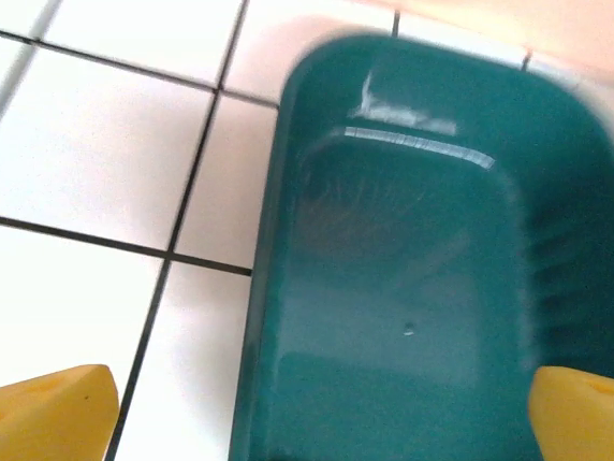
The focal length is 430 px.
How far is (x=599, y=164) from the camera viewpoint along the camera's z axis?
0.657 feet

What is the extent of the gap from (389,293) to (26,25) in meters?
0.242

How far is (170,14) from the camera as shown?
9.95 inches

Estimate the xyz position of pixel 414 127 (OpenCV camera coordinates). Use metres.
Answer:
(0.060, -0.057, 0.234)

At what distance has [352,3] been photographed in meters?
0.283

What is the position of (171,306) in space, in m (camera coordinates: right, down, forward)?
(-0.062, 0.035, 0.197)

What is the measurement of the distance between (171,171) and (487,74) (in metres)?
0.164

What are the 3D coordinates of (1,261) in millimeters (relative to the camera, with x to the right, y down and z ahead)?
(-135, 14, 189)

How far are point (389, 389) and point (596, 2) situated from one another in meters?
0.262

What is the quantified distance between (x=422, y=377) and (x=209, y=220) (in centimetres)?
13.0

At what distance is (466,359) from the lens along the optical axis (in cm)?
21.1

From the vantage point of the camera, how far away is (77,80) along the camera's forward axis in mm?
227

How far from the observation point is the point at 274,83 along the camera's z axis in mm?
250

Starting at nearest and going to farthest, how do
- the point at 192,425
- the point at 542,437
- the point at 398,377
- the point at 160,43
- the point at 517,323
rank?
the point at 542,437, the point at 192,425, the point at 398,377, the point at 517,323, the point at 160,43

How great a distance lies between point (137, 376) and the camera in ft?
0.604

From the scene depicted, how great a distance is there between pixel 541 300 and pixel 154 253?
200 millimetres

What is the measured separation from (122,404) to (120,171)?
110mm

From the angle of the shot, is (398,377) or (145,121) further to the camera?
(145,121)

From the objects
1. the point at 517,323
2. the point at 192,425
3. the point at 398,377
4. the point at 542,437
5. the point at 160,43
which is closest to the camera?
the point at 542,437

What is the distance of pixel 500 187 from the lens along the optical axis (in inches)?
9.74

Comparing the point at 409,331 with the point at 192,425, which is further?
the point at 409,331

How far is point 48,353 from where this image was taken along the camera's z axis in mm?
181

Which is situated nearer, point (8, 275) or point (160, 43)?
point (8, 275)
